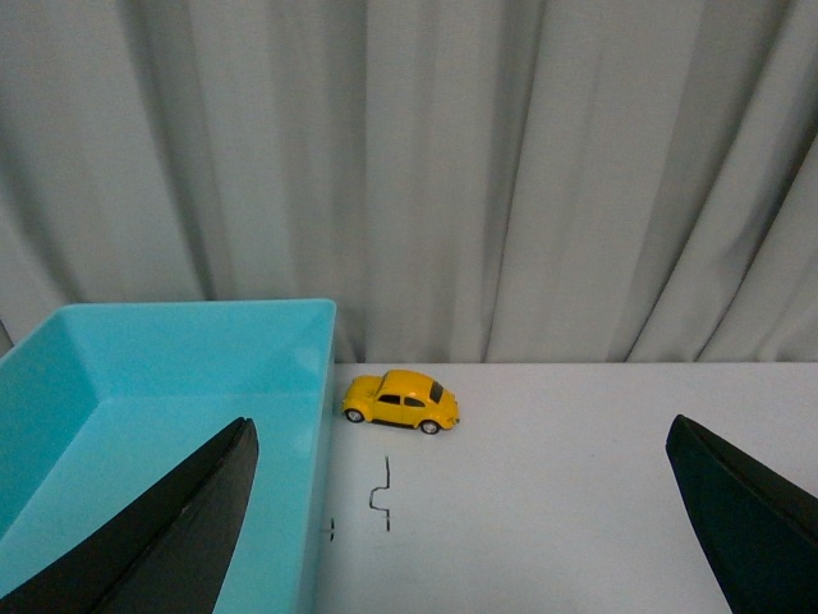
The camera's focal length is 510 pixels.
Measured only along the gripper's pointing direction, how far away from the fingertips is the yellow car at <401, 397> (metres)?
~0.270 m
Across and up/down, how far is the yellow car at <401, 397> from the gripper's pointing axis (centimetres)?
left by 1.4 cm, down by 21.4 cm
